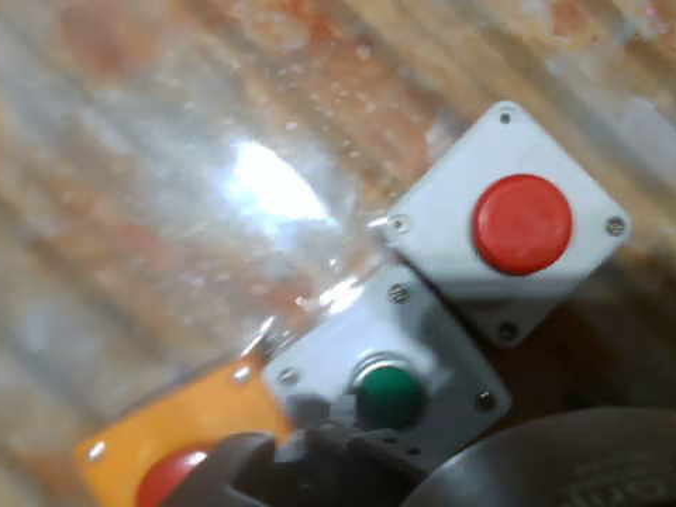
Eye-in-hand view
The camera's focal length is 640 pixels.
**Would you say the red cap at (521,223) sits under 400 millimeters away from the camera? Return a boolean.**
true

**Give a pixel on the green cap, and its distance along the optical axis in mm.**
(386,395), 230 millimeters

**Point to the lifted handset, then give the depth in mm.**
not in frame

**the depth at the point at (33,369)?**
approximately 312 millimeters

